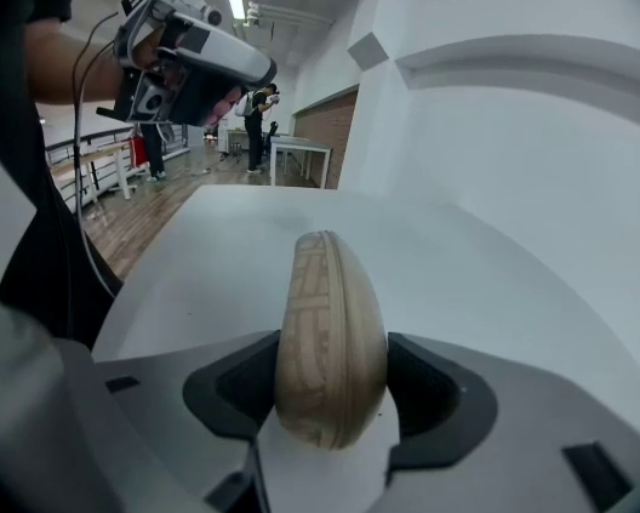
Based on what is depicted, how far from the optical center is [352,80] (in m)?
1.315

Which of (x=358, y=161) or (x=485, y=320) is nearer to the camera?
(x=485, y=320)

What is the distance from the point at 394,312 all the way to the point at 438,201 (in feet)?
2.849

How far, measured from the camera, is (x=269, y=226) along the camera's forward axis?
0.311 meters

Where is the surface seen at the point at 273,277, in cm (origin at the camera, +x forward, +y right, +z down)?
(21.9, -5.6, 2.5)

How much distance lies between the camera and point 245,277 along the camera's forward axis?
0.210m

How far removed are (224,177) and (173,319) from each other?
141.18 inches

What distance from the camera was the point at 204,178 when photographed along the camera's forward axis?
2.839 metres

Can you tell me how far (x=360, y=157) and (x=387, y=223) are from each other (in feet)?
3.311

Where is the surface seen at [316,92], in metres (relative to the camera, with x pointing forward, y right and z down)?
(2.360, -0.090, -2.681)

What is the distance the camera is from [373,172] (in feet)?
3.858

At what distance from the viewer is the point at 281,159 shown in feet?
14.509

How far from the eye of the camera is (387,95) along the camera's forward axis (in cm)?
85.4

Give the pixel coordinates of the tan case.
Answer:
(330,334)

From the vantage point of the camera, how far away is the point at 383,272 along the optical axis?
0.840 feet

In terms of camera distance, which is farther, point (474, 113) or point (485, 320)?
point (474, 113)

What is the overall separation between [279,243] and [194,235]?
137 mm

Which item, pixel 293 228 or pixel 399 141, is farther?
pixel 399 141
